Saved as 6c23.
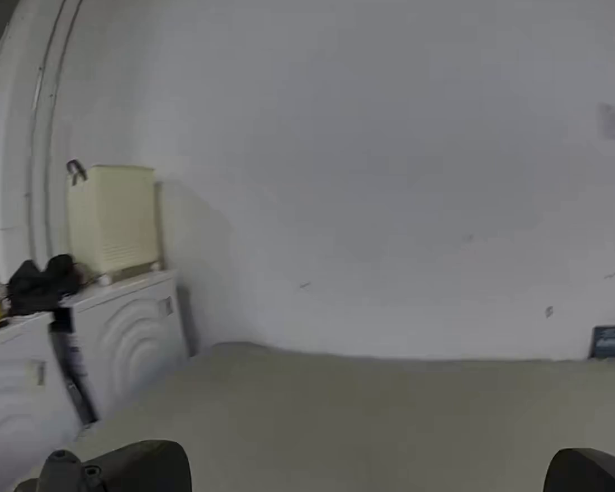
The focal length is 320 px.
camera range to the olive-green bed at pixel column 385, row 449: 23.4 in.
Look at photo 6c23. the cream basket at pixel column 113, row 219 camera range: 48.1 in.
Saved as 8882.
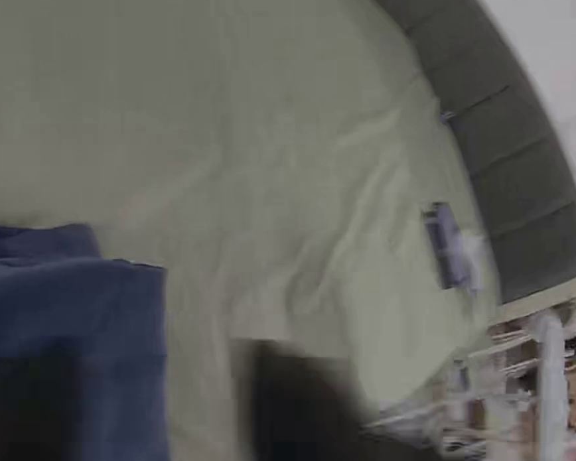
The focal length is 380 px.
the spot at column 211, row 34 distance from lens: 14.6 in.
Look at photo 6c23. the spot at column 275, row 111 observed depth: 50.6 in.
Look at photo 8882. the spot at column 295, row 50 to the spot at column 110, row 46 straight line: 12.3 in.
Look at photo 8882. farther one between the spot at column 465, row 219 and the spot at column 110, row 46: The spot at column 465, row 219.
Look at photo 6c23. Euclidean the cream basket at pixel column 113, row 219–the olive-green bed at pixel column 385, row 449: 52.0 in.
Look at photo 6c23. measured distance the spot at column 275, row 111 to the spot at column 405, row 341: 42.7 in.
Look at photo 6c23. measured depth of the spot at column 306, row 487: 19.9 in.
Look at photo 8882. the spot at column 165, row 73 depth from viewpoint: 11.7 in.
